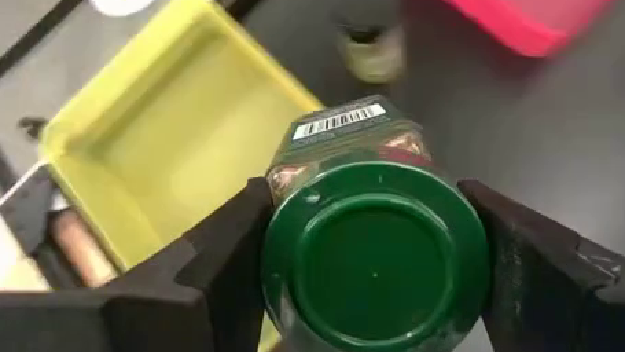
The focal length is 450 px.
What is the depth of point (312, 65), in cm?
39.4
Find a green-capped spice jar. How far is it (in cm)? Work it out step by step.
Pixel: (372, 234)
Edge pixels: (267, 229), (485, 229)
Apparent span = 485 - 267 = 218 px
Physical span ≈ 3.9 cm
Depth = focal length × physical span / apparent span = 450 × 3.9 / 218 = 8.1 cm
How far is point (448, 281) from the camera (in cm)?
7.7
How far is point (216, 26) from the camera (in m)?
0.403
